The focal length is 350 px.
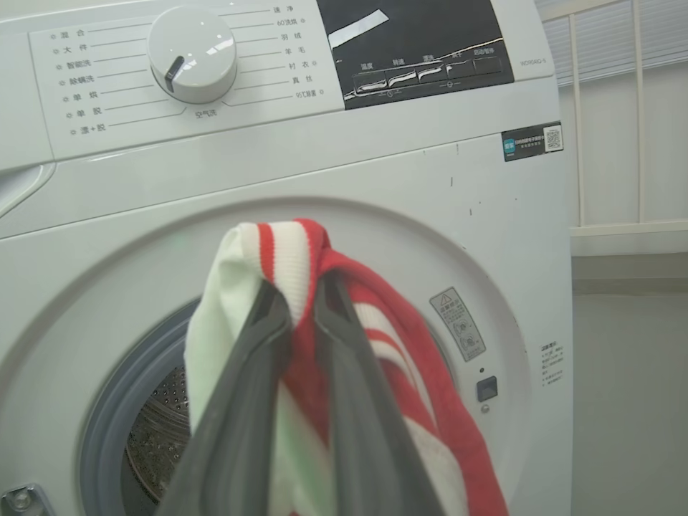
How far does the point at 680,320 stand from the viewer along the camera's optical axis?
1218 millimetres

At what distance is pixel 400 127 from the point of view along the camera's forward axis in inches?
10.78

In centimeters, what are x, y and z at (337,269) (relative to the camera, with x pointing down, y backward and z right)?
(0.4, -10.2, -0.2)

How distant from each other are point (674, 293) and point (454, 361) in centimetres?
151.4

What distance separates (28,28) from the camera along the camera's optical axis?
19.2 centimetres

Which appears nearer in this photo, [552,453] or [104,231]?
[104,231]

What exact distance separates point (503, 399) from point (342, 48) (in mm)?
367

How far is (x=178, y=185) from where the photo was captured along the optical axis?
0.23 meters

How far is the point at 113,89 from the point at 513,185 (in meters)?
0.31

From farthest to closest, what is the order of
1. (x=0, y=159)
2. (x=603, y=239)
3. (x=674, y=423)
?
(x=603, y=239), (x=674, y=423), (x=0, y=159)

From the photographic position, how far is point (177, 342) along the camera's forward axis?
262 millimetres

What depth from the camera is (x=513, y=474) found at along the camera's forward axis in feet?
1.29

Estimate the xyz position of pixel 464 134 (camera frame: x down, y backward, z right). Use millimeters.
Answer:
(-99, -292, 96)

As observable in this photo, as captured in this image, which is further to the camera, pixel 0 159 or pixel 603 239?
pixel 603 239

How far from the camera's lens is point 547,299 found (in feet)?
1.16

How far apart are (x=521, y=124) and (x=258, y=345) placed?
31.5 cm

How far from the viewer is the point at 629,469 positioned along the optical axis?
76.9cm

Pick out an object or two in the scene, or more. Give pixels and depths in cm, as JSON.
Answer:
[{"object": "control dial", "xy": [192, 54], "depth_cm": 20.6}]
